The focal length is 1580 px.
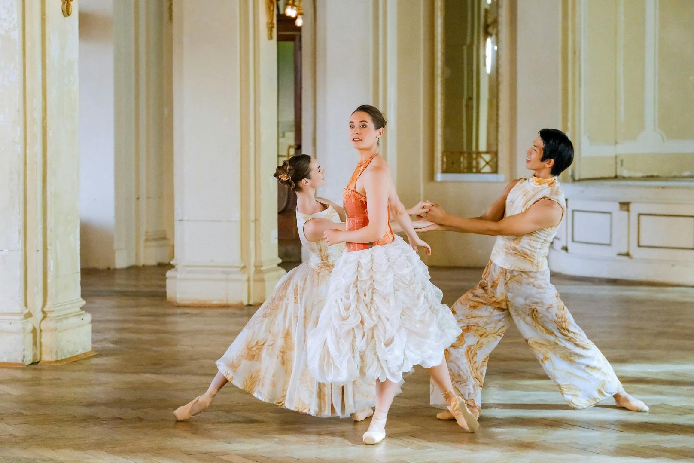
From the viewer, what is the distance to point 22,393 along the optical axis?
817cm

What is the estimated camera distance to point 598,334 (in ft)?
36.3

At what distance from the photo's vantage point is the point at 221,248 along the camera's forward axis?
13431mm

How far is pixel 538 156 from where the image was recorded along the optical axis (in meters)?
7.07

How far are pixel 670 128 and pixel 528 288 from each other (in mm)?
13501

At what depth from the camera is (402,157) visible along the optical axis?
18.7 meters

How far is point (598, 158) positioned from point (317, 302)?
1316 centimetres

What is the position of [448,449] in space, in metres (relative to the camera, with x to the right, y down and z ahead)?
(0.41, 0.88, 6.36)

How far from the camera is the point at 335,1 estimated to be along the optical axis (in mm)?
17293

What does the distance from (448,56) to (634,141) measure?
10.4 ft

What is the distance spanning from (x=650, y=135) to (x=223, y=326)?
32.8 feet

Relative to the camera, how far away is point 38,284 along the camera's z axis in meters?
9.55

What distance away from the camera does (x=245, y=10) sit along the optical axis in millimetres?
13225

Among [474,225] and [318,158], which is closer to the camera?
[474,225]

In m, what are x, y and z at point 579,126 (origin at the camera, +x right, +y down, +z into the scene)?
(2.81, -1.27, 19.10)

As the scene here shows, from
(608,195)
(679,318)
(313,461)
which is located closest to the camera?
(313,461)

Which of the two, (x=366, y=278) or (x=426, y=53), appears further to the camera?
(x=426, y=53)

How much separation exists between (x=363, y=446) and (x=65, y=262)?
3893mm

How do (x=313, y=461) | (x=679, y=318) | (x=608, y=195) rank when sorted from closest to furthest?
(x=313, y=461), (x=679, y=318), (x=608, y=195)

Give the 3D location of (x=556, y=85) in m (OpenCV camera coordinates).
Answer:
(2.36, -1.65, 17.79)

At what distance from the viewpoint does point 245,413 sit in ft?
24.4

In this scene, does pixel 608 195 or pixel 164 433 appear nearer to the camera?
pixel 164 433

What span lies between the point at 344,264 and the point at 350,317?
0.29 metres
